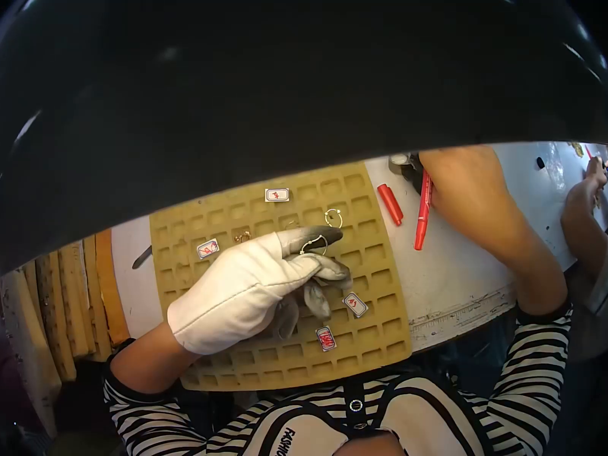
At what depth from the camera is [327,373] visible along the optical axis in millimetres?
197

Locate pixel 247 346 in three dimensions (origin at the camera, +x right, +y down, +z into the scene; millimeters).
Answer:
(-55, 120, 209)

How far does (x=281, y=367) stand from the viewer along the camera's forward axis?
0.201m

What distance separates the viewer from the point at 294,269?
0.154 m

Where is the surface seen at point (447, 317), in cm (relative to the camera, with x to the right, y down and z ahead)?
(16.1, 9.8, 21.1)

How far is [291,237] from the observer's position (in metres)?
0.166

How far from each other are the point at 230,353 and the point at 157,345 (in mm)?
84

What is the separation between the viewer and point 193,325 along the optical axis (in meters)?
0.133

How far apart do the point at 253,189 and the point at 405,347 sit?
0.229m

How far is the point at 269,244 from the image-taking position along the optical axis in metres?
0.161

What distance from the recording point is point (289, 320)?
16.7 centimetres

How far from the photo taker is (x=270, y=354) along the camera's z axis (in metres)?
0.205

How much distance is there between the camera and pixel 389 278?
8.42 inches

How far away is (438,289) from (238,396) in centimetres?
47.9

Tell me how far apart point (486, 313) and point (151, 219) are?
1.388ft

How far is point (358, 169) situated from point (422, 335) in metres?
0.193

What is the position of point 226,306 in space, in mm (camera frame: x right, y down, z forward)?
(-48, 50, 135)

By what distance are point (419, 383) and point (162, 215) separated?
351 millimetres
